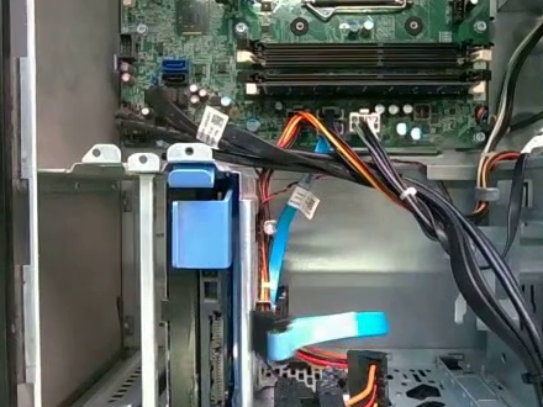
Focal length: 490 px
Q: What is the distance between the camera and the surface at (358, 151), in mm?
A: approx. 320 mm
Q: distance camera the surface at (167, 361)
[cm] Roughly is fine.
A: approx. 19 cm
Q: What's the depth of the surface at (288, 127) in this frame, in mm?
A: approx. 288 mm
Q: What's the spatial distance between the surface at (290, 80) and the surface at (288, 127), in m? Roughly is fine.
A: approx. 0.04 m
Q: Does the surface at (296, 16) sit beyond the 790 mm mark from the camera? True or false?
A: false
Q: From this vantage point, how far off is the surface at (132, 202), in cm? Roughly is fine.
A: approx. 34 cm
